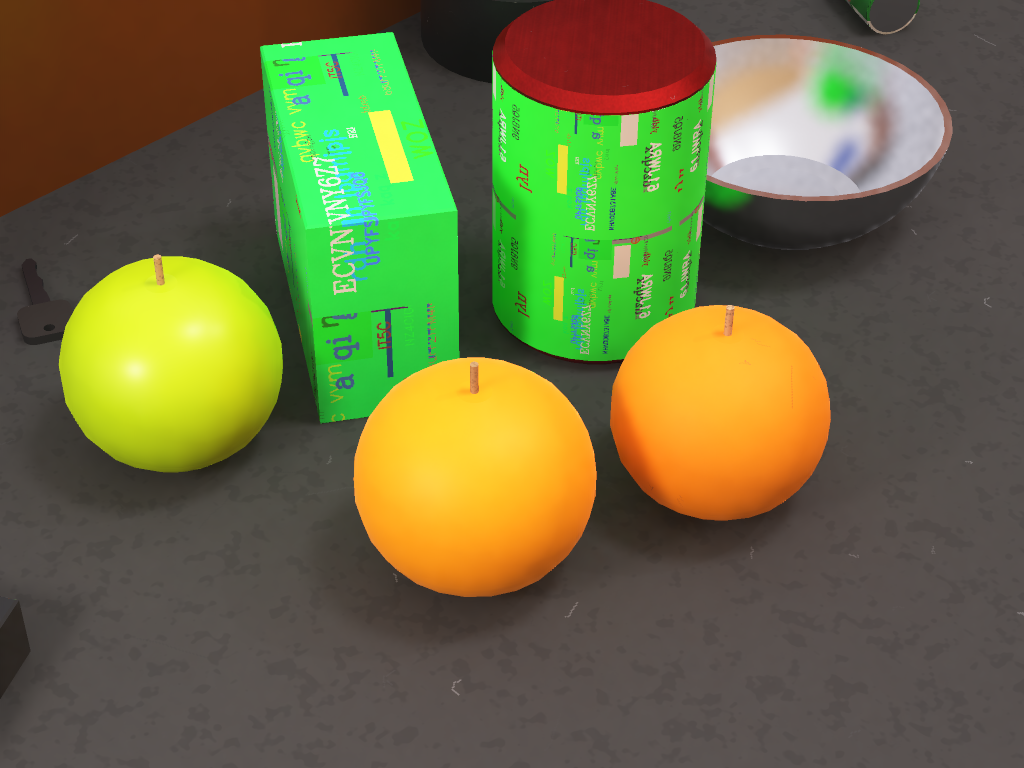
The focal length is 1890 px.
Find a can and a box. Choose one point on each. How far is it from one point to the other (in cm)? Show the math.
Can: pixel (598, 173), depth ≈ 61.0 cm
Box: pixel (360, 218), depth ≈ 59.2 cm
Difference across the image ≈ 7.7 cm
Depth difference = 61.0 - 59.2 = 1.8 cm
Straight-line distance = √(difference across the image² + depth difference²) = √(7.7² + 1.8²) = 7.9 cm
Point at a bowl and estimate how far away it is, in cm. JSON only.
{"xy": [816, 140], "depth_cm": 76.1}
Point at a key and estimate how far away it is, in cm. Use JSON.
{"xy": [42, 311], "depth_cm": 68.2}
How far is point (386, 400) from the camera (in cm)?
56.2
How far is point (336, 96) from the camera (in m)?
0.647
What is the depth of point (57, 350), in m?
0.670
